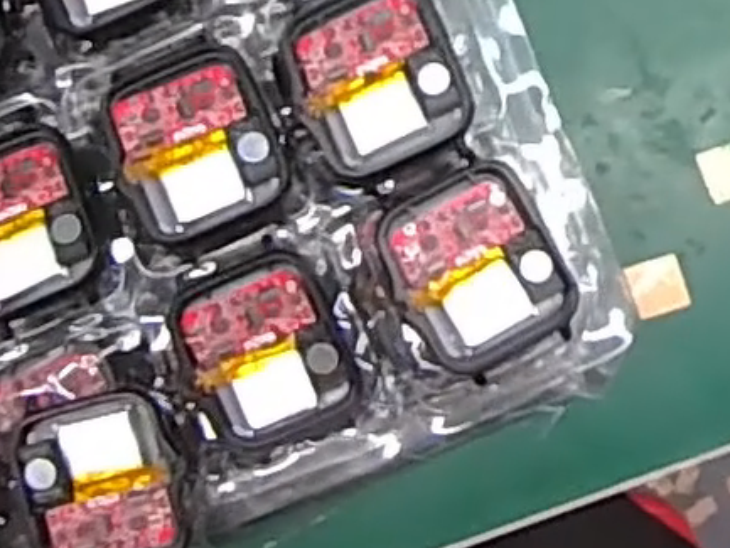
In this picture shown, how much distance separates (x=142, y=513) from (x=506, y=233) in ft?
0.353

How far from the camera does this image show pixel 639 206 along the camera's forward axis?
322 mm

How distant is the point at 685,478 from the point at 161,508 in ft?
2.698

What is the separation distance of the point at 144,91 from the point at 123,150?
0.61 inches

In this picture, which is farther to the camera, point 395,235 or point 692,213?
point 692,213

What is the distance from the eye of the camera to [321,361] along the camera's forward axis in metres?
0.266

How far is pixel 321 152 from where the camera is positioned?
0.266 meters

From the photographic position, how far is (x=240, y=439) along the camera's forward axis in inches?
10.63

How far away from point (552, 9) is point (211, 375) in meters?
0.145

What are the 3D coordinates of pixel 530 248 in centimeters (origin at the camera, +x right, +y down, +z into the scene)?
(3.8, -0.6, 26.3)

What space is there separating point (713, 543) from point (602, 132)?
2.531ft

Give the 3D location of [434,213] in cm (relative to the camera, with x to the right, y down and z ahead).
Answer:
(1.6, -1.4, 26.4)

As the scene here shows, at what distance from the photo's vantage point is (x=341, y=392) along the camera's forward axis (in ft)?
0.892

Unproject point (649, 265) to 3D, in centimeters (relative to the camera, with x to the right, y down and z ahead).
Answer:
(8.0, -0.2, 32.3)

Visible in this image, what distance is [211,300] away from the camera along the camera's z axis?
264 millimetres

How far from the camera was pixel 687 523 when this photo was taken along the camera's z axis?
99.6 cm

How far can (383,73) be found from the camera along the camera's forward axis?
26.7cm

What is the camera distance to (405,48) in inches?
10.48

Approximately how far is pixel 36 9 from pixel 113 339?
0.270 feet

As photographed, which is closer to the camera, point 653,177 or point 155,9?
point 155,9
